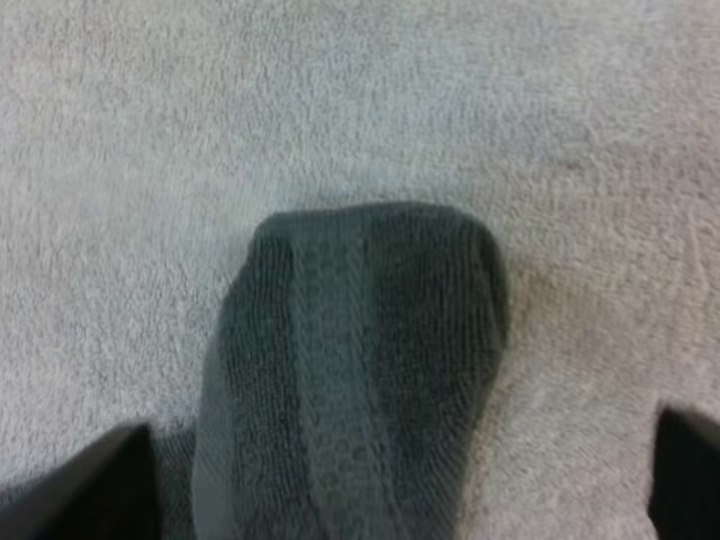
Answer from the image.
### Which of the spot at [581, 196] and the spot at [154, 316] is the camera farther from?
the spot at [154, 316]

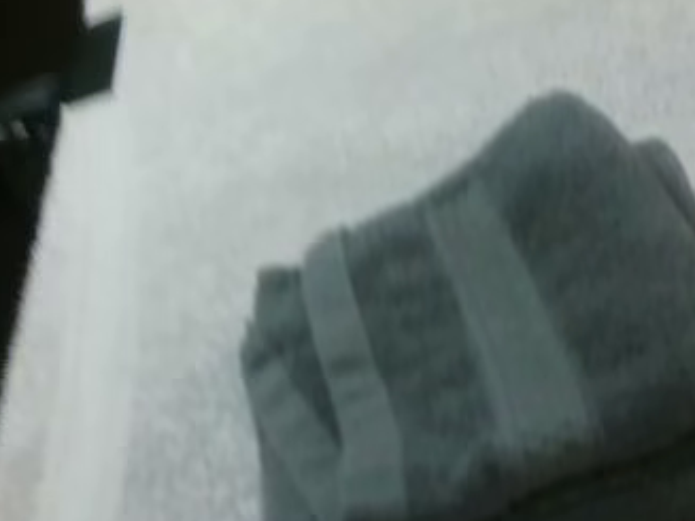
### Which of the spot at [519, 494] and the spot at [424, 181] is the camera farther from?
the spot at [424, 181]

